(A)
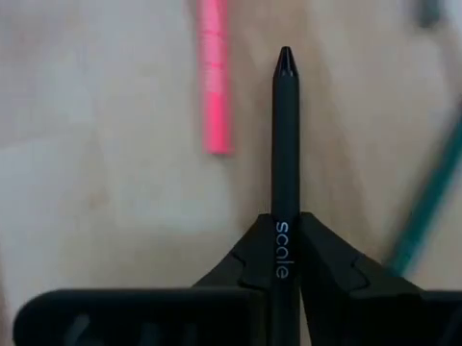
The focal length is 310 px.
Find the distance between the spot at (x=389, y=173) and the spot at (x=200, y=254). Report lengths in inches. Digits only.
3.0
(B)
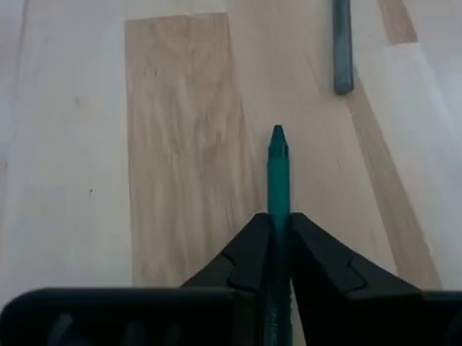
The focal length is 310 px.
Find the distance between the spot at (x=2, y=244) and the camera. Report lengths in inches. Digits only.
3.4
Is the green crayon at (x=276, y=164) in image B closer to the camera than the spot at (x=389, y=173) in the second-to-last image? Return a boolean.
True
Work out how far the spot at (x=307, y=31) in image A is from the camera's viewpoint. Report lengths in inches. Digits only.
4.7
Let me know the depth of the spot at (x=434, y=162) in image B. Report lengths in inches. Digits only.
3.6
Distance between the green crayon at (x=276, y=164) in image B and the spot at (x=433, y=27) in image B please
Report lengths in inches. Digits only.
3.2
